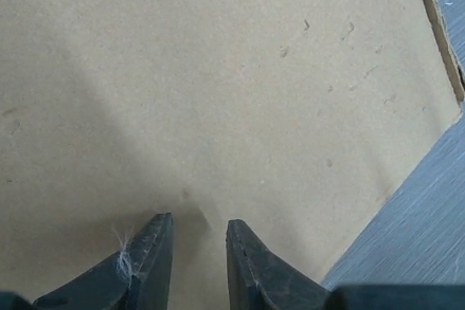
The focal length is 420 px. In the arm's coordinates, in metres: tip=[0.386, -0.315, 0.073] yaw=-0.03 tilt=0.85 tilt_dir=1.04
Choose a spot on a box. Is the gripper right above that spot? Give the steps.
Box: pixel (75, 76)
Going straight down, the gripper lands at: (174, 210)
Gap right in the image ≈ -0.037 m
Gap up in the image ≈ 0.050 m
Image right, in the arm's axes = (cos(yaw), sin(yaw)) = (cos(-0.03), sin(-0.03)) = (1.000, -0.030)
Image up, in the arm's axes = (-sin(yaw), cos(yaw)) = (0.030, 1.000)
Move = gap right × image right + gap up × image up = -0.037 × (1.000, -0.030) + 0.050 × (0.030, 1.000) = (-0.035, 0.051) m
New position = tip + move = (0.386, -0.315) + (-0.035, 0.051) = (0.351, -0.264) m
Distance to move = √((-0.035)² + 0.051²) = 0.062 m
Lined up (within 0.02 m)? 0.062 ≥ 0.02, so no
